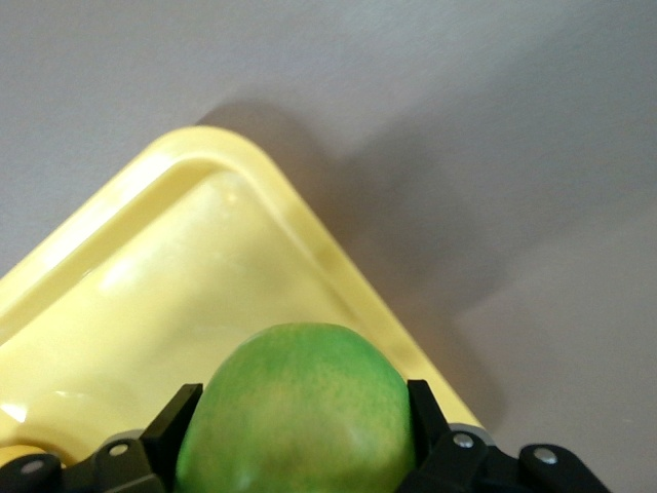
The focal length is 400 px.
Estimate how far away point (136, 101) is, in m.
0.185
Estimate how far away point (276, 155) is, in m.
0.192
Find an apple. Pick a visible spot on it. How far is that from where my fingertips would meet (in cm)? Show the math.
Where the fingertips would meet: at (304, 392), depth ≈ 16.4 cm
Apple: at (304, 411), depth ≈ 11.1 cm
Forward = object depth - fingertip depth = 11.1 - 16.4 = -5.3 cm
Right of the fingertips ≈ 0.3 cm
Down from the fingertips ≈ -1.4 cm
Straight-line distance = √(forward² + right² + down²) = √((-5.3)² + 0.3² + (-1.4)²) = 5.5 cm
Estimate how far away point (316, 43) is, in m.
0.172
